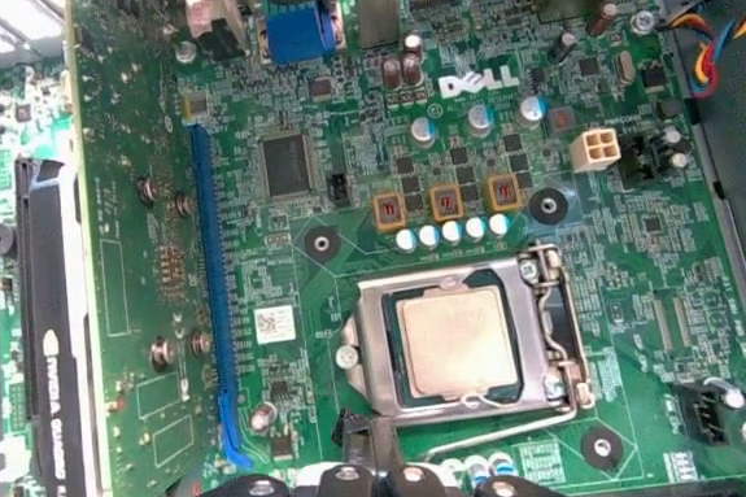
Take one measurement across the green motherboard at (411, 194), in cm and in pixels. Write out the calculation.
Actual size ≈ 24.8 cm
Endpoints: (4, 221), (703, 175)
Size in the image = √((703 − 4)² + (221 − 175)²) = 701 px
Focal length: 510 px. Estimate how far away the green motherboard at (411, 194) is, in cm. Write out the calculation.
Distance = focal length × actual size ÷ size in the image = 510 × 24.8 ÷ 701 = 18.0 cm
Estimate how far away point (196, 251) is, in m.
0.16
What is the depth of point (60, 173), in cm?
11.5
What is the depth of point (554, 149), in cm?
17.3
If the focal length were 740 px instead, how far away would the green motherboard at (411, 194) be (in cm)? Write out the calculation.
Distance = focal length × actual size ÷ size in the image = 740 × 24.8 ÷ 701 = 26.2 cm
